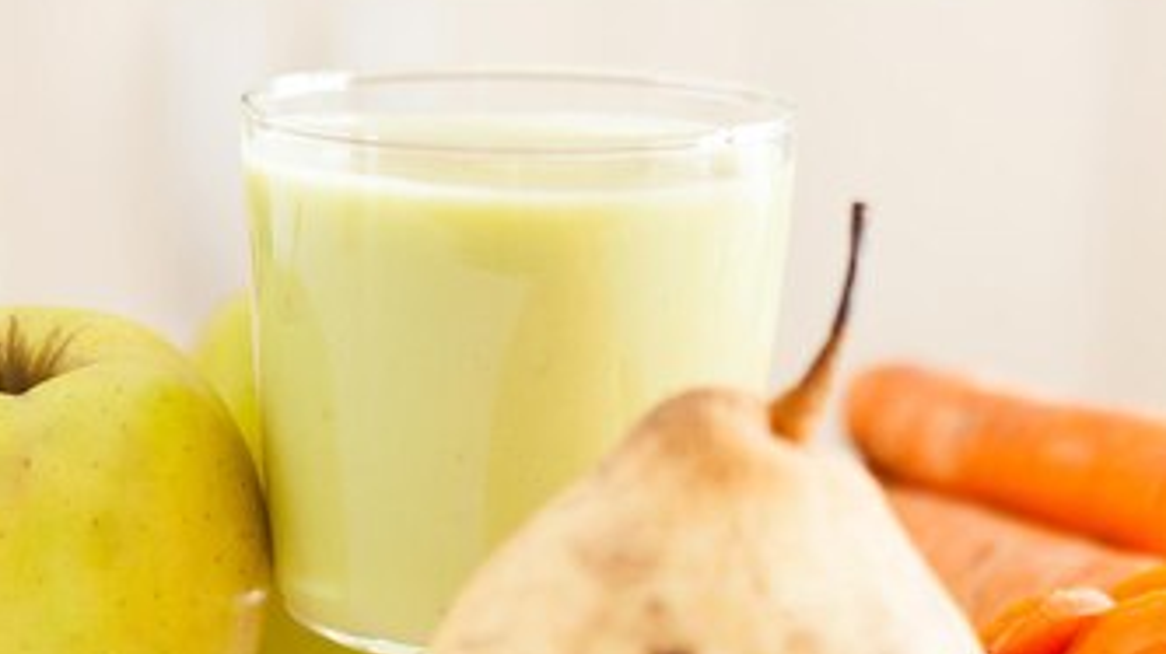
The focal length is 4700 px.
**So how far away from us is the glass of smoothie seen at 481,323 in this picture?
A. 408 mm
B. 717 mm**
B.

